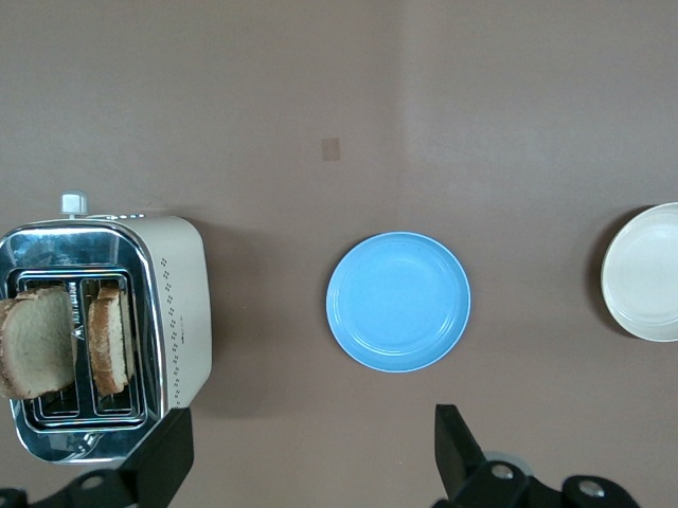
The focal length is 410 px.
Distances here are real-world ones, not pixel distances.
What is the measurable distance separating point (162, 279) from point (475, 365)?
1.448ft

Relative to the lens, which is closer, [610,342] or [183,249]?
[183,249]

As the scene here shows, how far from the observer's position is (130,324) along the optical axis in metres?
0.397

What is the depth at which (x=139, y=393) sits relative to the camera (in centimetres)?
41.0

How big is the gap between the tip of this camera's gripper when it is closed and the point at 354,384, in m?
0.452

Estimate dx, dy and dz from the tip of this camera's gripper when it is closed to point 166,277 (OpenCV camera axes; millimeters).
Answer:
(-171, -42, 258)

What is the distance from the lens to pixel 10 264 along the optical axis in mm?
384

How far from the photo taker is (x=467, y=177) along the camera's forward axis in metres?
0.561

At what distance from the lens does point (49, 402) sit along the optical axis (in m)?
0.410

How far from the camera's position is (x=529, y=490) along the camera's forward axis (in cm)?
9.9

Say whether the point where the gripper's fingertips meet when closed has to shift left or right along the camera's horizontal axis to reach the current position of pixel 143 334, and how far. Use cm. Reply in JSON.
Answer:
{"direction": "left", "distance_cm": 18.4}

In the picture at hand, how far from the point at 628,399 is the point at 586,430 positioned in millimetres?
78

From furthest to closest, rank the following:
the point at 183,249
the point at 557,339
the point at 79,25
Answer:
the point at 557,339 > the point at 79,25 > the point at 183,249

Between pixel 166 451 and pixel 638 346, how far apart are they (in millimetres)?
689

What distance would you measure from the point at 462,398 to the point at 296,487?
11.25 inches

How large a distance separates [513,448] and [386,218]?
40.2 centimetres

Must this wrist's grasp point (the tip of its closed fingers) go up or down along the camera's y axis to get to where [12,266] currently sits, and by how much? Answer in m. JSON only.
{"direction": "up", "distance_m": 0.055}

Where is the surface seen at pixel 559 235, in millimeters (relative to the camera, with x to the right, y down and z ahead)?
(307, -33, 576)

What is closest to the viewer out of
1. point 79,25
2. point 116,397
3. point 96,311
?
point 96,311

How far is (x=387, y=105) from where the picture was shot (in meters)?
0.545

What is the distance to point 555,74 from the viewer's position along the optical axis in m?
0.545

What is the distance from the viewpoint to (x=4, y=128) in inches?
21.01

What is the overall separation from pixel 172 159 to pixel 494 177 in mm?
437

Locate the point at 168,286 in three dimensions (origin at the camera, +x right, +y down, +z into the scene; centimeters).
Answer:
(-18.1, 2.9, 42.6)

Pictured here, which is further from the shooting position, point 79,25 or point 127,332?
point 79,25

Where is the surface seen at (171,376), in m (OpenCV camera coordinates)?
(-0.179, 0.123, 0.426)
